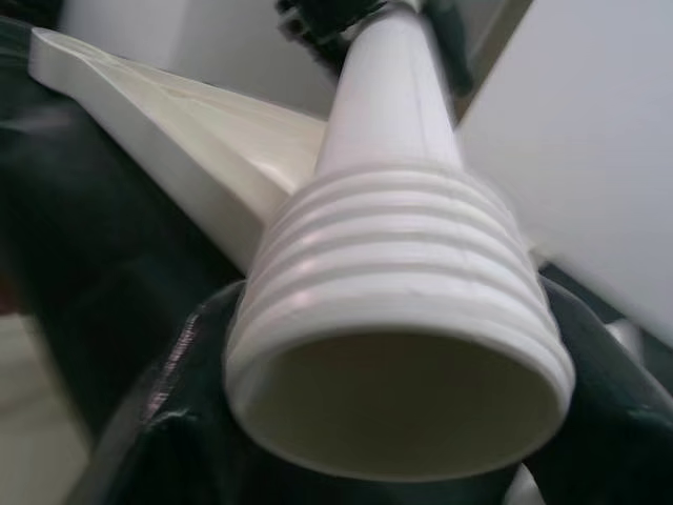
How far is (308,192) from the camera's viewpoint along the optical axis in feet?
0.218

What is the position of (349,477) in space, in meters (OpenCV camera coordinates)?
(0.002, 0.037, 0.067)

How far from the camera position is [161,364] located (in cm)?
6.5

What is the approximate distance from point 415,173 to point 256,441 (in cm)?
4.7

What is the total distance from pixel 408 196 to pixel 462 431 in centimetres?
3.8

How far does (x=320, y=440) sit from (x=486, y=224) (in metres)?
0.042

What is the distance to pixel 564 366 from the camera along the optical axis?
57mm

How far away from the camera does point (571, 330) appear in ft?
0.211

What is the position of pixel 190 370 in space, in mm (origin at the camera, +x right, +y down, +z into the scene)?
(-22, 18, 62)

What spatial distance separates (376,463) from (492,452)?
0.058ft

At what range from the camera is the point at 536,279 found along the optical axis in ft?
0.215

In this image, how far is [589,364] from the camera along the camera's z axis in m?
0.060

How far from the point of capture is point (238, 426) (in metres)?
0.062

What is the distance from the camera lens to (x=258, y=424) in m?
0.064

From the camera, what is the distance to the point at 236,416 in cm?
6.2

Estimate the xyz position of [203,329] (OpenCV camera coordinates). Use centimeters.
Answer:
(-2.2, 1.3, 6.8)
